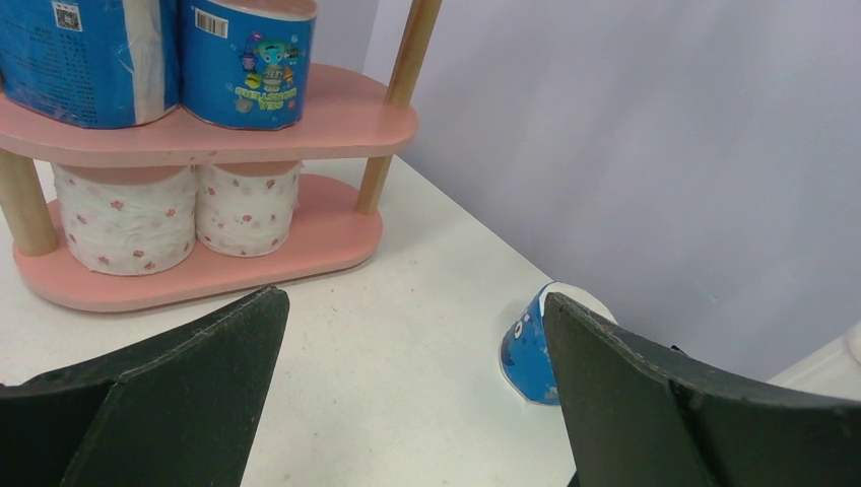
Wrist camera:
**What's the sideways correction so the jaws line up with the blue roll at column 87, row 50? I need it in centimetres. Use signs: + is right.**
-22.3

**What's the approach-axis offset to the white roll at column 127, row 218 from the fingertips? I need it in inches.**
7.1

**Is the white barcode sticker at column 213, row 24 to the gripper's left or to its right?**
left

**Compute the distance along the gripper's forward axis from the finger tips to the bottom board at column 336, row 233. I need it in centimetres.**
29.5

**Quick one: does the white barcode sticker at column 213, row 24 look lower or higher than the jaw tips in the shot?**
higher

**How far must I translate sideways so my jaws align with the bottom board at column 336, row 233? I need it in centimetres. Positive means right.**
-11.7

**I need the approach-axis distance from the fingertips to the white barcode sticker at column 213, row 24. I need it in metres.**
0.250

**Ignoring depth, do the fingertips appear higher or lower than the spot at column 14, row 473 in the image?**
higher

